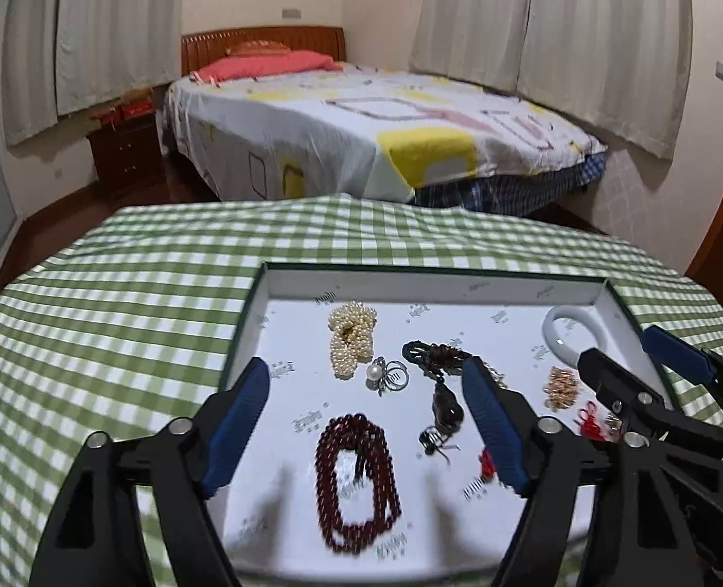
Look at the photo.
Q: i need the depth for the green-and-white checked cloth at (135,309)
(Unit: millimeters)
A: about 238 mm
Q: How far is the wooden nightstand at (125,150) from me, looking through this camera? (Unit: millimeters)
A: about 1344 mm
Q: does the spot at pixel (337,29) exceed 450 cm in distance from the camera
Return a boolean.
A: false
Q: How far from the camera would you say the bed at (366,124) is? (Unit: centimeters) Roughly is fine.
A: about 46 cm
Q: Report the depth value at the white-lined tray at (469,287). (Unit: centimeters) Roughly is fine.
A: about 26 cm
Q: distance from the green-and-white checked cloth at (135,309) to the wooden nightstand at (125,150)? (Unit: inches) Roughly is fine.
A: about 72 in
